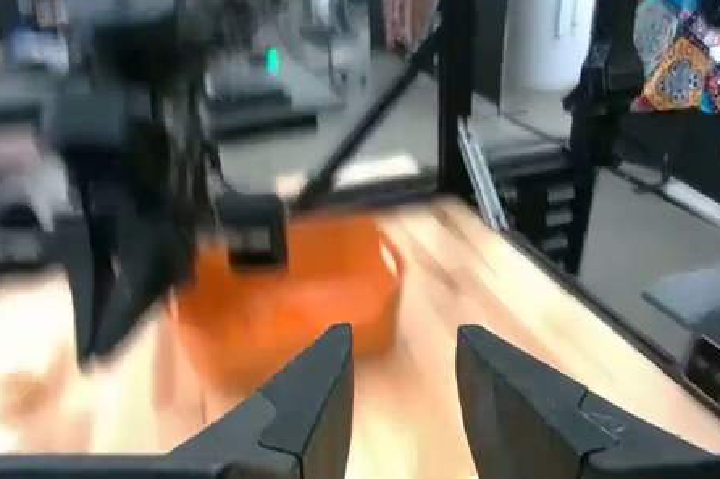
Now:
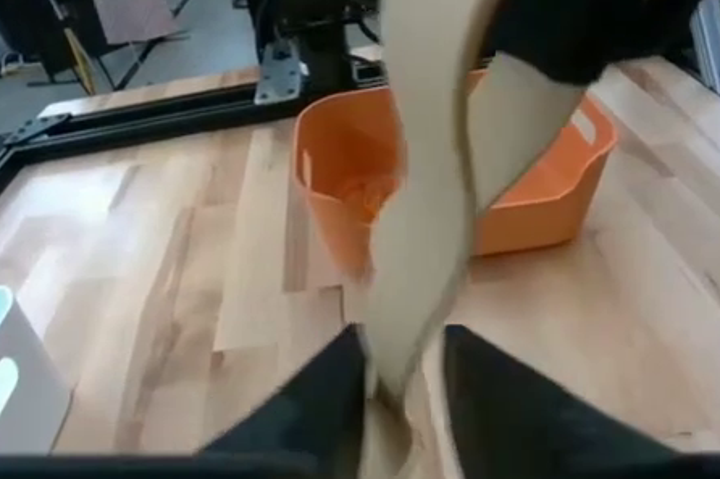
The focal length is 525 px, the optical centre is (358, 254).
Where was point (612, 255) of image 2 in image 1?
[418, 357]
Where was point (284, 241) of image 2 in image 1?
[154, 364]
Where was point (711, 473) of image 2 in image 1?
on the gripper
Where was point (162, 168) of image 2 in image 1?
[31, 303]
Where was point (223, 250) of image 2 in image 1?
[96, 377]
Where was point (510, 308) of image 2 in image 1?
hidden
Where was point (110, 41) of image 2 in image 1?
out of view
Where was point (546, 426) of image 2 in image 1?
on the gripper
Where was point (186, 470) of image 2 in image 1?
on the gripper
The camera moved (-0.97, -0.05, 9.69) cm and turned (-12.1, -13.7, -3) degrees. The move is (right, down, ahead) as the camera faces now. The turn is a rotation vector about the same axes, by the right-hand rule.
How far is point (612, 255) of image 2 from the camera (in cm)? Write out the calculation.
In image 1: (418, 357)
Lens distortion: small
Corrected for the turn = (418, 357) rotated by (12.1, 13.7, 3) degrees = (546, 253)
Parallax in x = 546 − 612 = -66 px
Pixels from centre = 546 − 358 = 188 px
Depth = (focal length × move right − pixels from centre × move ahead) / parallax = (525 × (-0.97) − 188 × 9.69) / (-66) = (-509.25 − 1821.72) / (-66) = -2330.97 / (-66) = 35.3 cm
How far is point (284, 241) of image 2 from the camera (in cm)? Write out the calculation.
In image 1: (154, 364)
Lens distortion: small
Corrected for the turn = (154, 364) rotated by (12.1, 13.7, 3) degrees = (289, 241)
Parallax in x = 289 − 284 = 5 px, too small to triangulate
Depth by eye ≈ 41.3 cm
